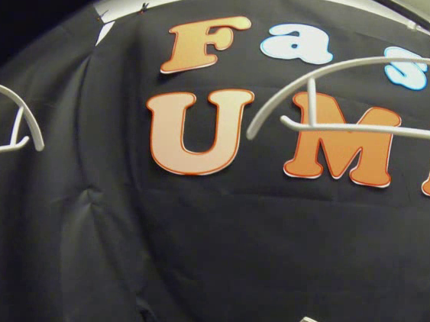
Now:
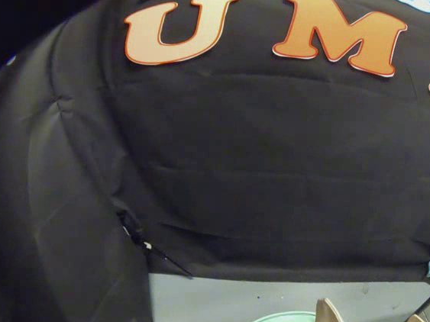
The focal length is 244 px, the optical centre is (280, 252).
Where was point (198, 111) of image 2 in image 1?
[219, 229]
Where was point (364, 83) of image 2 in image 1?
[364, 197]
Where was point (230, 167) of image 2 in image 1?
[247, 280]
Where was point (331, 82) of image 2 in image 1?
[335, 200]
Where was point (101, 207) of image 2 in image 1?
[125, 303]
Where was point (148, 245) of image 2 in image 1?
out of view
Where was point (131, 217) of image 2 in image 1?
[152, 317]
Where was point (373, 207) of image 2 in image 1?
[376, 310]
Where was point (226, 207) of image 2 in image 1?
[242, 314]
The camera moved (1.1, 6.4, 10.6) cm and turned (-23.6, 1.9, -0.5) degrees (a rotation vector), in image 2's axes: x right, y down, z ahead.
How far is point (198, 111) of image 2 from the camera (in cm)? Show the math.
Match in image 1: (219, 229)
Lens distortion: too large to triangulate
Depth by eye ≈ 54.1 cm
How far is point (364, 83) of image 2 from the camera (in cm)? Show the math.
Match in image 1: (364, 197)
Lens distortion: too large to triangulate
Depth by eye ≈ 46.8 cm
